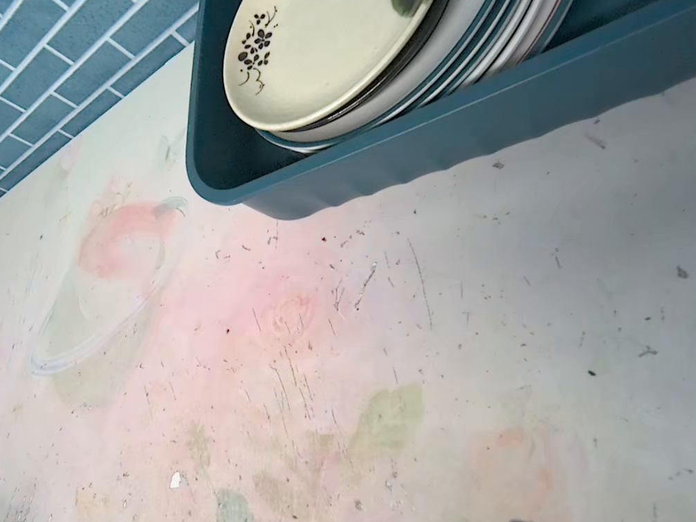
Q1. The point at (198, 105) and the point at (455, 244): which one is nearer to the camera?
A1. the point at (455, 244)

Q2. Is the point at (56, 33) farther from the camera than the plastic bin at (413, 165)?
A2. yes

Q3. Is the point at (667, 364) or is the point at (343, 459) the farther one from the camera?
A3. the point at (343, 459)

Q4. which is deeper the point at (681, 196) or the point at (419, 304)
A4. the point at (419, 304)

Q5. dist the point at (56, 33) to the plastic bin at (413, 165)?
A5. 459 mm

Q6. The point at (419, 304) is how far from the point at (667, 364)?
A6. 103 mm

